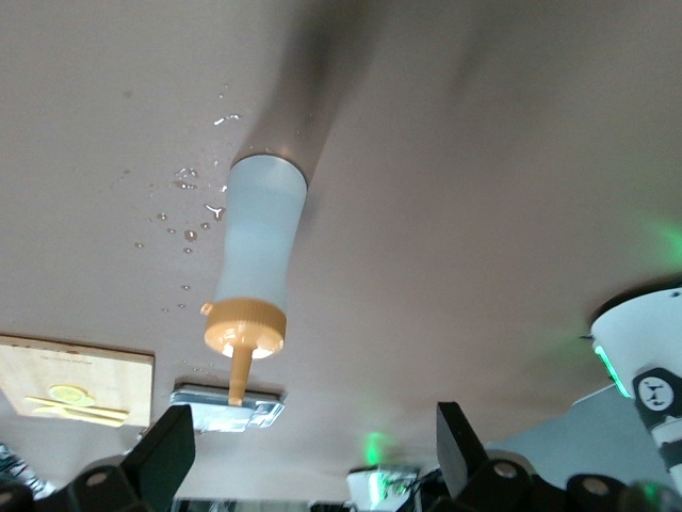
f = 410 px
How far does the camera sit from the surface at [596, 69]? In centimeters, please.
29.5

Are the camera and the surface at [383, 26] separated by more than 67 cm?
no

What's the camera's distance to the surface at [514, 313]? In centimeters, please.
55.9

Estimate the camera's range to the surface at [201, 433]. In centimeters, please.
97.4

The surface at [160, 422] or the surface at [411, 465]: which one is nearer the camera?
surface at [160, 422]

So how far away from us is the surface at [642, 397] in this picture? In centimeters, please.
47.9

